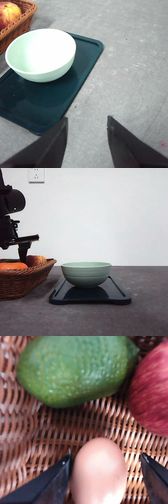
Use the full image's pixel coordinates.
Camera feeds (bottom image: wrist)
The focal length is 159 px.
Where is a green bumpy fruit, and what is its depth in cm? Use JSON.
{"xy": [76, 369], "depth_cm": 9.1}
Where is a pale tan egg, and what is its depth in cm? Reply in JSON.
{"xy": [98, 474], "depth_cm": 10.8}
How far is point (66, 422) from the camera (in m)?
0.142
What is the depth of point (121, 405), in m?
0.152
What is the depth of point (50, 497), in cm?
8.6
